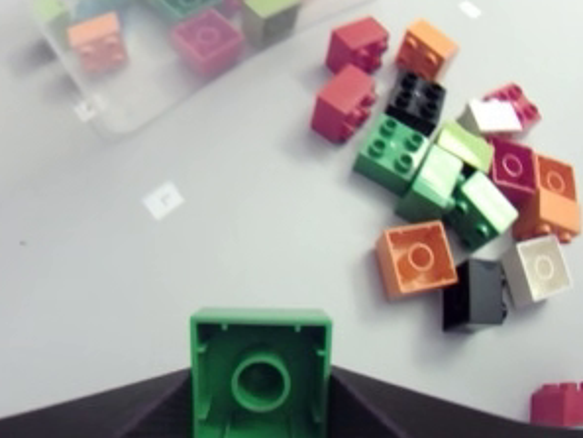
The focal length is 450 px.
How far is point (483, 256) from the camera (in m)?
0.227
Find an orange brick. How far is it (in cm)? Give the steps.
Pixel: (415, 250)
Opposite edges: (409, 226), (422, 292)
Span in pixels = √((422 - 409)² + (292 - 226)²) = 67 px
Physical span ≈ 3.3 cm
Distance = focal length · physical span / span in pixels = 450 · 3.3 / 67 = 22.2 cm
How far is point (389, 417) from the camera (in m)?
0.063
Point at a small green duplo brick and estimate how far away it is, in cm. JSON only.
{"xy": [258, 348], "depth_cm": 10.4}
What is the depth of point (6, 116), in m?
0.251
